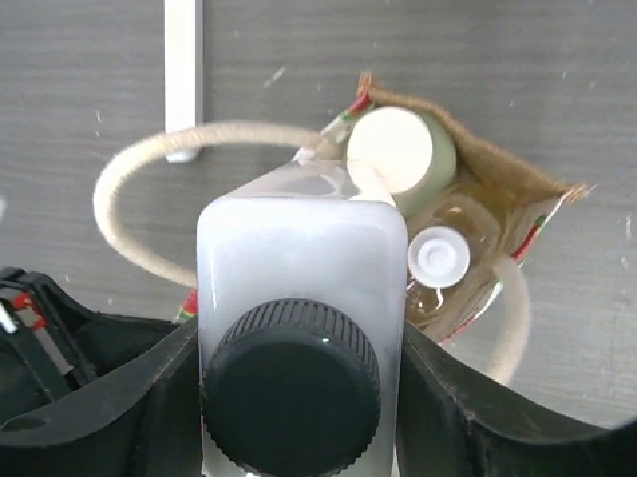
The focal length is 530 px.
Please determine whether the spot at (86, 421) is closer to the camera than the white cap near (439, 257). yes
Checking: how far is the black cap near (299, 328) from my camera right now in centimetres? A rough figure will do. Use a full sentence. Judging by eye, the black cap near (299, 328) is 10cm from the camera.
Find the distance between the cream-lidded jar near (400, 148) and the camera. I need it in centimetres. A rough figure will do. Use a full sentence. Along the camera's viewing axis, the cream-lidded jar near (400, 148) is 28cm out.
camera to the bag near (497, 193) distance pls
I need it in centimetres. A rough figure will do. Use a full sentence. The z-distance from the camera to the bag near (497, 193) is 30cm.
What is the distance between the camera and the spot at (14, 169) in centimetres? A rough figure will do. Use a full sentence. The range from the camera to the spot at (14, 169) is 55cm.
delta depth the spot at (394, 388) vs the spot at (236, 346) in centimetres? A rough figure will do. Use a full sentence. Subtracting the depth of the spot at (236, 346) from that of the spot at (394, 388) gives 2cm.
